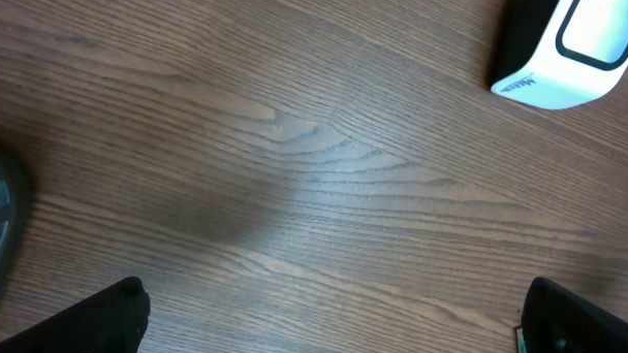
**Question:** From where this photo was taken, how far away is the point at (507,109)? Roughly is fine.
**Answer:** Approximately 0.33 metres.

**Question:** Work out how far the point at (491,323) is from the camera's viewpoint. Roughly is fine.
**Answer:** Approximately 0.34 metres.

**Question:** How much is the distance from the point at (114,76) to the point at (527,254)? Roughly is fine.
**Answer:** Approximately 0.42 metres.

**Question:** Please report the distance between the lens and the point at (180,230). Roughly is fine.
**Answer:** Approximately 0.28 metres.

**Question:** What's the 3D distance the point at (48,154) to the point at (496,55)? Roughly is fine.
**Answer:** Approximately 0.40 metres.

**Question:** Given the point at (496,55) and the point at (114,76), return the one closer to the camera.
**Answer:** The point at (114,76).

